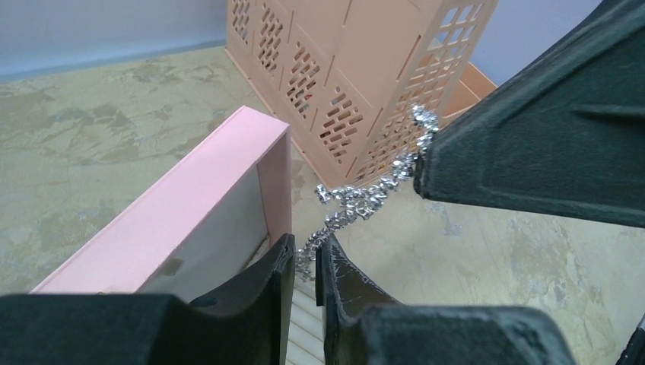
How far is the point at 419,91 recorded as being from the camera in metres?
0.325

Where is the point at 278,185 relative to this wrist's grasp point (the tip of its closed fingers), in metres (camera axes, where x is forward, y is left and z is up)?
(0.047, 0.021, 0.025)

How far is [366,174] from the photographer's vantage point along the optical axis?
0.428m

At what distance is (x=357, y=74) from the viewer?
31.6 cm

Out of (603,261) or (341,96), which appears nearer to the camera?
(341,96)

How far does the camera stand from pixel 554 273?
46.2 cm

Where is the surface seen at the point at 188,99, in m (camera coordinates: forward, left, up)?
(0.466, 0.199, 0.123)

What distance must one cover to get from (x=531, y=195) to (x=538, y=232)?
0.514 meters

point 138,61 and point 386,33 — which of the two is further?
point 138,61

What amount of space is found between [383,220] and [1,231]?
1.353 ft

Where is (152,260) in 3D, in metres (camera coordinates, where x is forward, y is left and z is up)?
(0.108, 0.058, -0.025)

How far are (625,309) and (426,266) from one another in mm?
307

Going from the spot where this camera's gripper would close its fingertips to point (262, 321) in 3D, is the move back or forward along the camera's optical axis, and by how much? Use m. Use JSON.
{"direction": "back", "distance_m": 0.082}

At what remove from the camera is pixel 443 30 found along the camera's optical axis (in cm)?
25.7

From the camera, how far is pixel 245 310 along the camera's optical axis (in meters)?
0.063

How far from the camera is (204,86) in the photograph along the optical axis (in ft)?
1.602

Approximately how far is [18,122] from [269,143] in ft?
1.372

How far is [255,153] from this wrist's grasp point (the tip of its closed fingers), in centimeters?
4.6

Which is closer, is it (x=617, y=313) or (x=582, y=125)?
(x=582, y=125)

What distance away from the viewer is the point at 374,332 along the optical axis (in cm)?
3.2

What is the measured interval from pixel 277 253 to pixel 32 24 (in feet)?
1.663

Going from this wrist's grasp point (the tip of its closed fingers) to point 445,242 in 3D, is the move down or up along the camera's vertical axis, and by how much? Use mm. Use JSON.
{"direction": "down", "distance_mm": 52}

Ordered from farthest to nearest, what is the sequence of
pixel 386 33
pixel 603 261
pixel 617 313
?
pixel 603 261 → pixel 617 313 → pixel 386 33

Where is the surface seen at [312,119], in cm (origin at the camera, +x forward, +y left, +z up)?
(41.2, 1.8, 8.3)

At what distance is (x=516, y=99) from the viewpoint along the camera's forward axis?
0.226 ft

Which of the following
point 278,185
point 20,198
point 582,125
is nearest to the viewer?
point 582,125

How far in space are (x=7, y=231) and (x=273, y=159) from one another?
324mm
